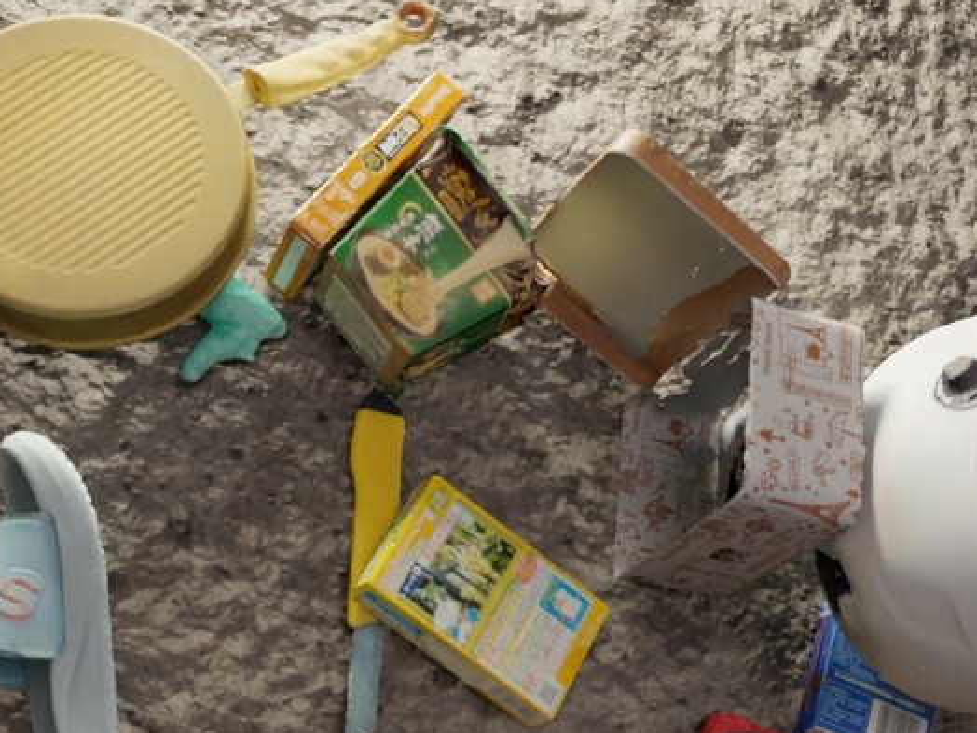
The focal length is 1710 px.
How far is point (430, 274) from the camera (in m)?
0.978
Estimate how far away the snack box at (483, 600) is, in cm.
101.5
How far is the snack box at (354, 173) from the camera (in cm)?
104.7
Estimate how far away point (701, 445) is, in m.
0.969
